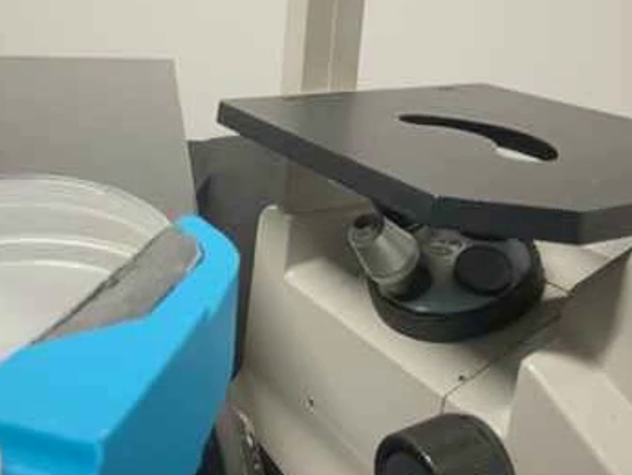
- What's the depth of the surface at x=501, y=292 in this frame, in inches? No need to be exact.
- Roughly 14 inches from the viewpoint.
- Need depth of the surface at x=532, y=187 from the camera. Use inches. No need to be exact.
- Estimated at 11 inches.
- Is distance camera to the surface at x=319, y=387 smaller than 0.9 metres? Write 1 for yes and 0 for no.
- 1
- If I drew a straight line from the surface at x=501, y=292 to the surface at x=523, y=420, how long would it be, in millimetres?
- Close to 66 millimetres.
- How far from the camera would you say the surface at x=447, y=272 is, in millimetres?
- The surface at x=447, y=272 sits about 352 millimetres away.
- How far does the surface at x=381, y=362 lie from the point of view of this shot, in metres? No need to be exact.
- It's roughly 0.35 metres from the lens.
